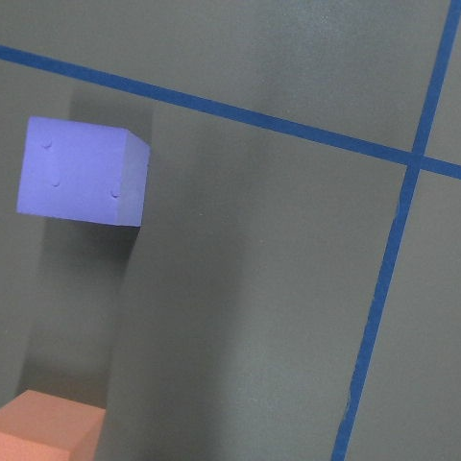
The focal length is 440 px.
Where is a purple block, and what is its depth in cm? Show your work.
Pixel: (84, 172)
Endpoints: (23, 164), (145, 180)
Span in pixels = √((145 − 23)² + (180 − 164)²) = 123 px
Physical span ≈ 7.8 cm
Depth = focal length × physical span ÷ span in pixels = 440 × 7.8 ÷ 123 = 27.9 cm
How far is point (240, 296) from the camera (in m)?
0.336
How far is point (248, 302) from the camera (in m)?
0.336
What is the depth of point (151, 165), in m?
0.334
